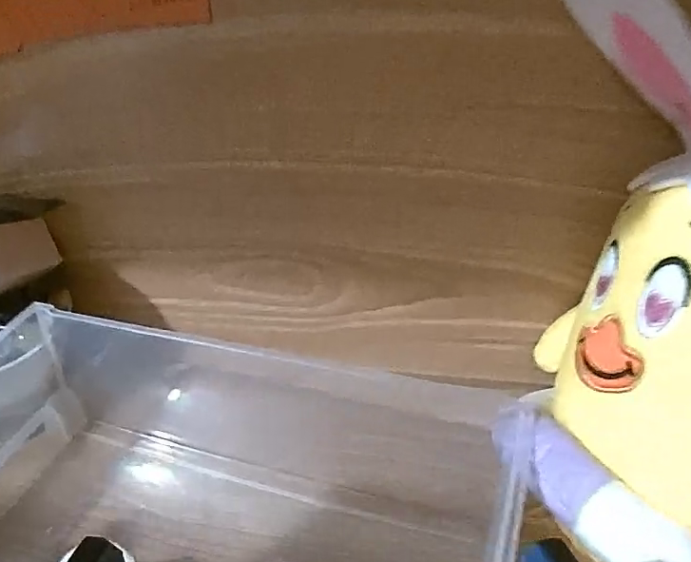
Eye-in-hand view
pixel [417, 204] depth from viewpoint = 308 millimetres.
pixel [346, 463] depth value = 266 millimetres.
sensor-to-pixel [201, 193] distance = 324 millimetres.
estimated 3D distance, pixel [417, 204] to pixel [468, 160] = 36 millimetres.
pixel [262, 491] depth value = 273 millimetres.
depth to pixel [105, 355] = 286 millimetres.
